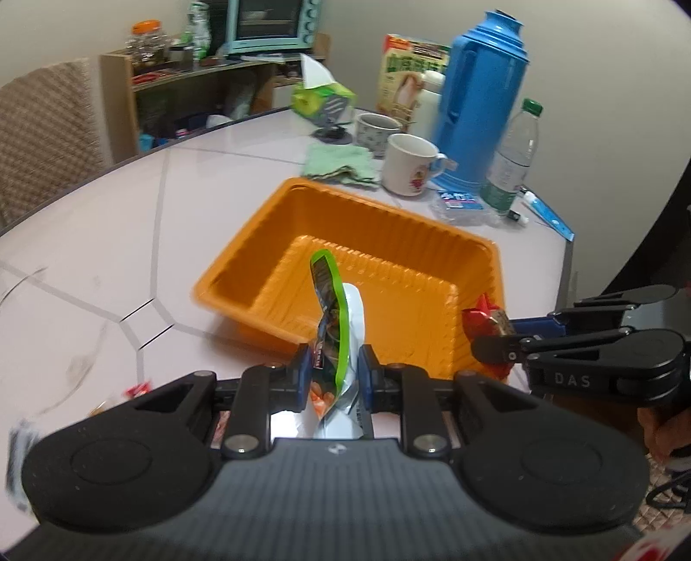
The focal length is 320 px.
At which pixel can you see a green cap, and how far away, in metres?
[532,107], 0.370 metres

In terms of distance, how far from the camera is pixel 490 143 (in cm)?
49.2

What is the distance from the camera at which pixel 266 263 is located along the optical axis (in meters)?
0.345

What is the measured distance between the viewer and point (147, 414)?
63 mm

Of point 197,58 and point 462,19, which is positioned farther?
point 197,58

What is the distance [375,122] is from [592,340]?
59.5cm

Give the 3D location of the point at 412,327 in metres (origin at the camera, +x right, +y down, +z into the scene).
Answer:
(0.081, 0.059, 0.341)

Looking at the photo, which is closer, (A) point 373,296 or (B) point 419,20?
(A) point 373,296

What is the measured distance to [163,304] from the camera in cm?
31.1

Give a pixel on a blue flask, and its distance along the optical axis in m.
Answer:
(480, 99), 0.444 m

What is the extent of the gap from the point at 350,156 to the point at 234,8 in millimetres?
903

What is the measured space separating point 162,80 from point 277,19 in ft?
1.987

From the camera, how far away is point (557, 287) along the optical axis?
1.426 ft

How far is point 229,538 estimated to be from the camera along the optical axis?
0.113 feet

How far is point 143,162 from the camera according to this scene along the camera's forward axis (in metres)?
0.500

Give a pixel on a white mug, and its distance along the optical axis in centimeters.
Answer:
(408, 164), 46.9 centimeters

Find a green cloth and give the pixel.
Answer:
(339, 166)

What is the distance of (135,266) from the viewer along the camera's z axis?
1.104 ft

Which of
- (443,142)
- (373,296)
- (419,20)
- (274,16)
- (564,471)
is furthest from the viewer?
(274,16)

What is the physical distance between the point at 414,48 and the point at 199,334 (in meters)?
0.684

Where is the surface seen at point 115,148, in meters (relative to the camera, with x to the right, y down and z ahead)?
(-0.925, -0.519, 1.035)
